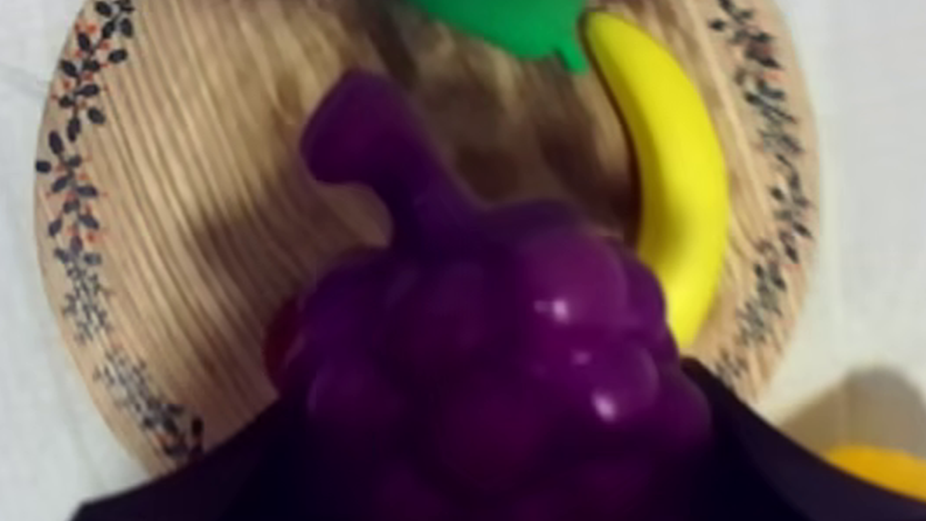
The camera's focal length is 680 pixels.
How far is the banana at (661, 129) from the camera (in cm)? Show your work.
Physical size: about 10.6 cm
Endpoints: (636, 26), (707, 315)
Apparent size = sqrt((707 - 636)^2 + (315 - 26)^2) = 298 px
Distance from the camera = focal length * physical size / apparent size = 680 * 10.6 / 298 = 24.2 cm
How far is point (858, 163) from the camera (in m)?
0.286
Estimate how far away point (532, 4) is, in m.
0.200
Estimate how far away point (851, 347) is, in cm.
30.0
